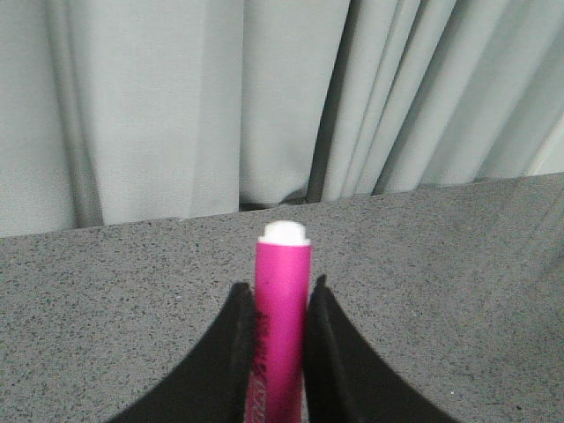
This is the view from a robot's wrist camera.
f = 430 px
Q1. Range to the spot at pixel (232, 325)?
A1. Around 8.9 cm.

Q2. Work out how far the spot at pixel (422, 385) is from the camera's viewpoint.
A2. Around 31.7 cm.

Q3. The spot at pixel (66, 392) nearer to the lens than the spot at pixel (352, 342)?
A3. No.

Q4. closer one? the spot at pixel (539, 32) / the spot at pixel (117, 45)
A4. The spot at pixel (117, 45).

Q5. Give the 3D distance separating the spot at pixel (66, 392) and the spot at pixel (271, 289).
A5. Around 22.0 cm.

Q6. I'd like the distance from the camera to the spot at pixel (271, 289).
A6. Around 9.8 cm.

